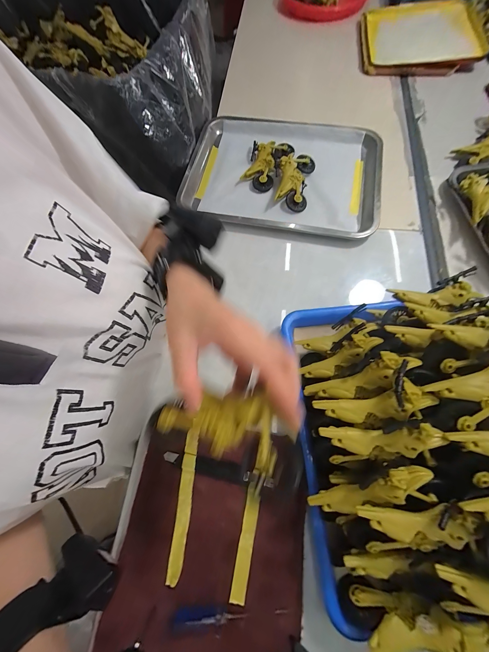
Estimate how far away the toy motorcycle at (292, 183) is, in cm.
40.7
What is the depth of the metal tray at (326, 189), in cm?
42.2
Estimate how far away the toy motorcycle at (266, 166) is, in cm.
42.2
